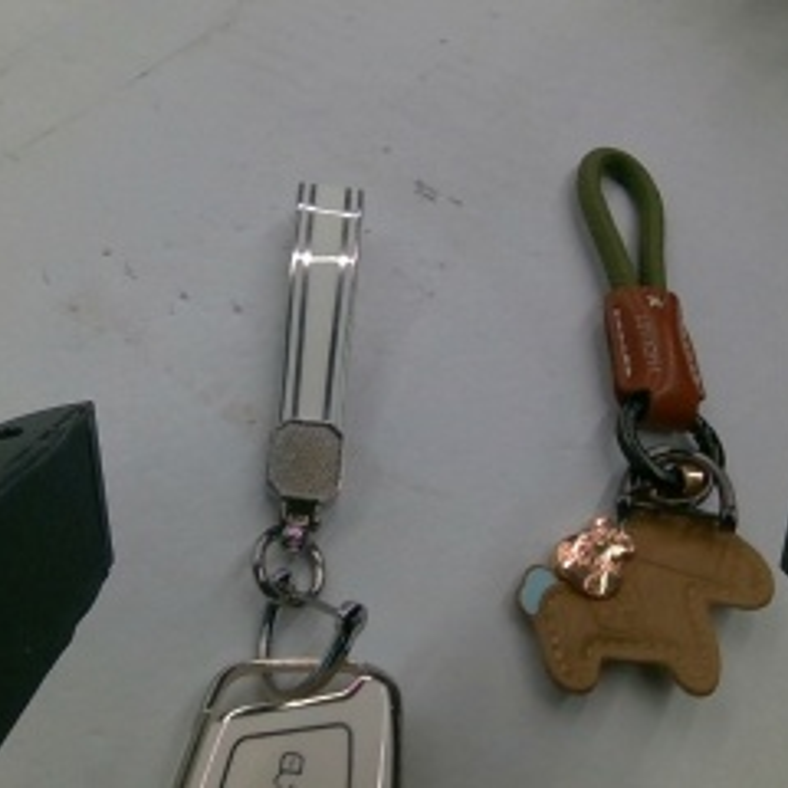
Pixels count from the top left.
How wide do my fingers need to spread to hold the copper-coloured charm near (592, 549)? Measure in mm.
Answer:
13 millimeters
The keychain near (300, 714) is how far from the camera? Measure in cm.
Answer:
12.3 centimeters
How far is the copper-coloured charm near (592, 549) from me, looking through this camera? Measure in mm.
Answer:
156 millimeters
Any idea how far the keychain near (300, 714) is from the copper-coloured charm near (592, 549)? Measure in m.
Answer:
0.073 meters
